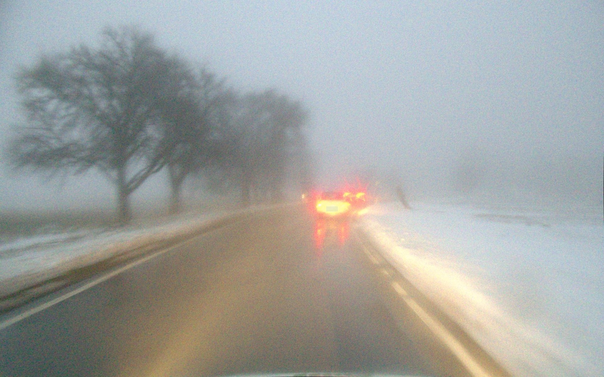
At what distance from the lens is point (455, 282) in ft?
26.6

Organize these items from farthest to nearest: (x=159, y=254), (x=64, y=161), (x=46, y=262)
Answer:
(x=64, y=161)
(x=159, y=254)
(x=46, y=262)

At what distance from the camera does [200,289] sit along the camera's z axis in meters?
7.52

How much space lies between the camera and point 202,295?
7.05 meters

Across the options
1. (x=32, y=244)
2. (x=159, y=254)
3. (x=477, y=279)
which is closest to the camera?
(x=477, y=279)

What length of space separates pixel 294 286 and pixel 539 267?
5526 millimetres

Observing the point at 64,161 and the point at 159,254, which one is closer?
the point at 159,254

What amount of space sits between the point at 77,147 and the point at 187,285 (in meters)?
15.0

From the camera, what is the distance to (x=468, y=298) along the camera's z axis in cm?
716

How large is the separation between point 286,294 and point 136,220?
59.0 feet

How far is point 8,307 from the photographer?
6552 mm

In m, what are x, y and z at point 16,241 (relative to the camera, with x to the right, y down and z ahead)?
(-9.38, 1.71, 16.42)

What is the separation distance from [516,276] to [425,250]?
321cm

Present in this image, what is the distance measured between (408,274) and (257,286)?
10.5 ft

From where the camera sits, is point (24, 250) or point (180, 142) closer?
point (24, 250)

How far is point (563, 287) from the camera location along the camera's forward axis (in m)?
8.19

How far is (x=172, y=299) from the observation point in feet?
22.3

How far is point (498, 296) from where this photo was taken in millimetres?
6884

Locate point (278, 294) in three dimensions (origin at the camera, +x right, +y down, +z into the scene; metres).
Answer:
(-0.40, 1.48, 7.23)

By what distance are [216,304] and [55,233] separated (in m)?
13.7

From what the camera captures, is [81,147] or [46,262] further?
[81,147]

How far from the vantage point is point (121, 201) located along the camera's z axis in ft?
76.9

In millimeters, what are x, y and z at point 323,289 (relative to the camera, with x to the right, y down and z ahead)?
(255, 1500, 7643)
